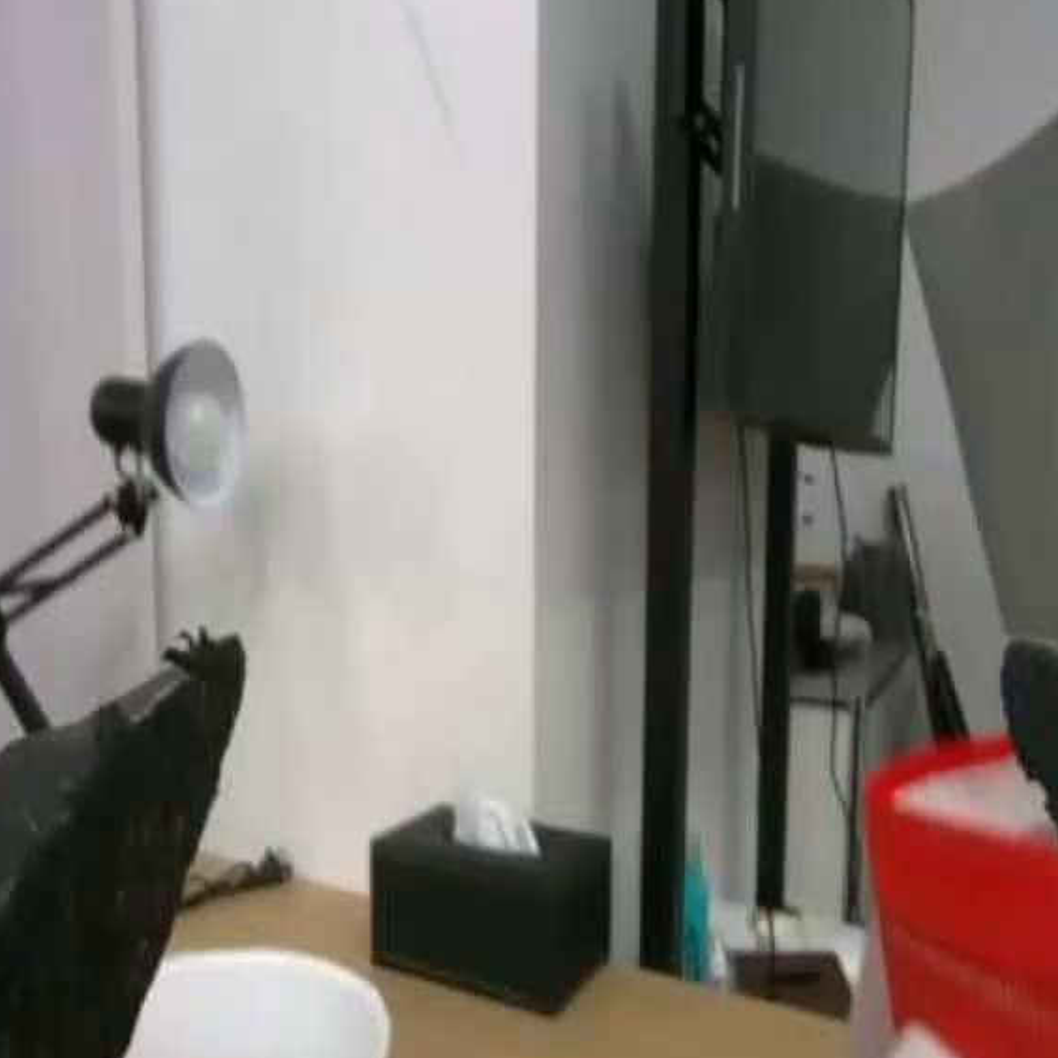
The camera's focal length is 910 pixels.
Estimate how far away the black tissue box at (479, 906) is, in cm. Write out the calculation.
Real size ≈ 22.7 cm
Opposite edges: (371, 885), (608, 932)
Size in the image = √((608 - 371)² + (932 - 885)²) = 242 px
Distance = focal length · real size / size in the image = 910 · 22.7 / 242 = 85.4 cm
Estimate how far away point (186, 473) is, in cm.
87.5
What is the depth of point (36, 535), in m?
1.07
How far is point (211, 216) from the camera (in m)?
1.05
